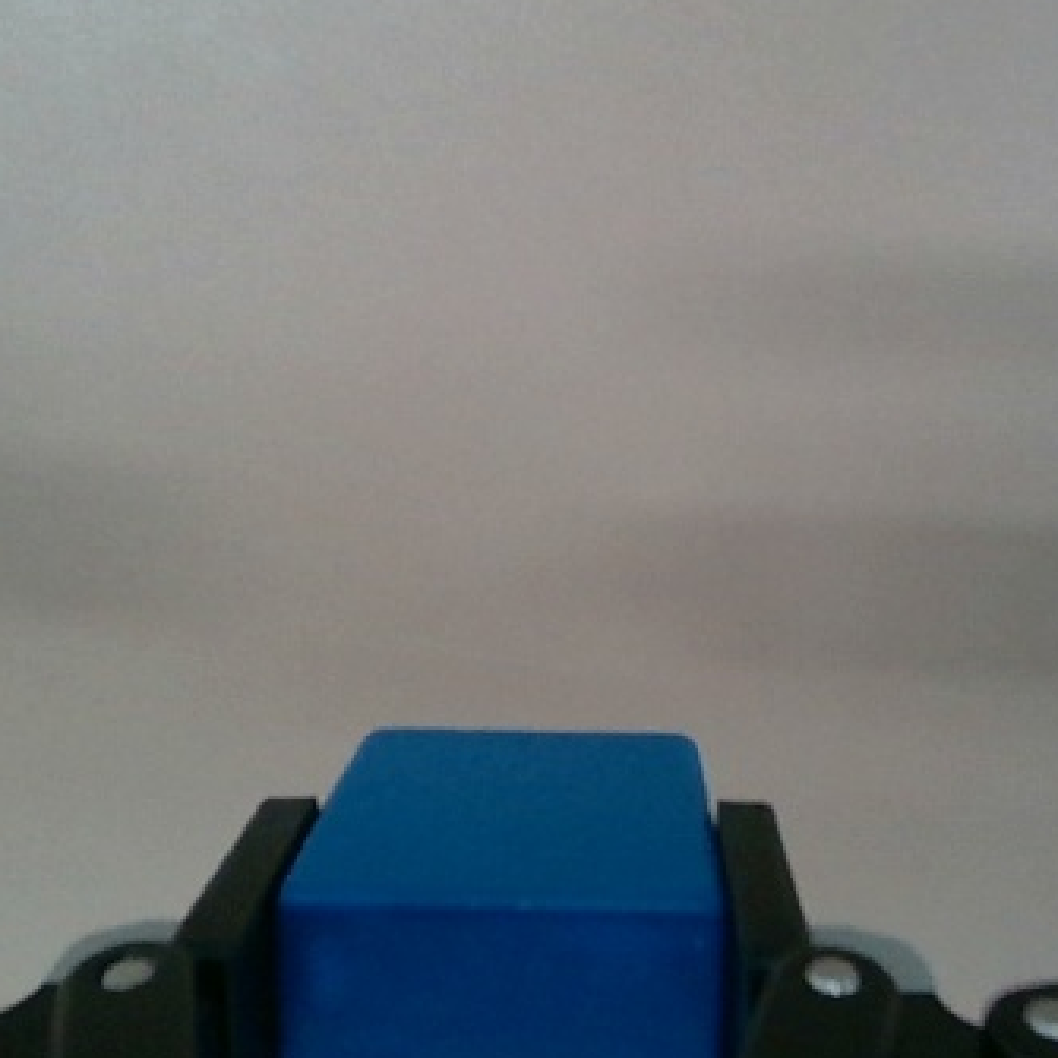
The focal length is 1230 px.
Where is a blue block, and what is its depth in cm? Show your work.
Position in the image: (503, 895)
Edge pixels: (282, 953), (724, 953)
Size in the image = 724 - 282 = 442 px
Physical size ≈ 4.7 cm
Depth = focal length · physical size / size in the image = 1230 · 4.7 / 442 = 13.1 cm
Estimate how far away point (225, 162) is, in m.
0.396
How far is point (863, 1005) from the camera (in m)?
0.110
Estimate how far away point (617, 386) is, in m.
0.412
